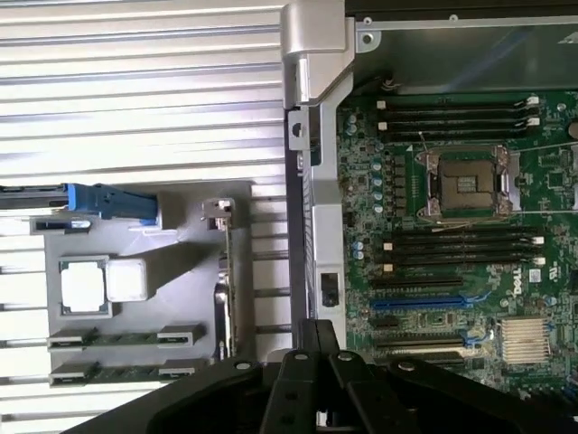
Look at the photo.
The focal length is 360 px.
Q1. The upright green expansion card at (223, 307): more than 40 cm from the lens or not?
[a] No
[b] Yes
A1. [a]

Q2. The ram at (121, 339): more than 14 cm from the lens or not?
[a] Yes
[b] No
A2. [a]

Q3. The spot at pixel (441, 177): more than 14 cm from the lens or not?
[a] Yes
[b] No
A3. [a]

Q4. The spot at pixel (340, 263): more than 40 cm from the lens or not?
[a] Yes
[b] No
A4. [b]

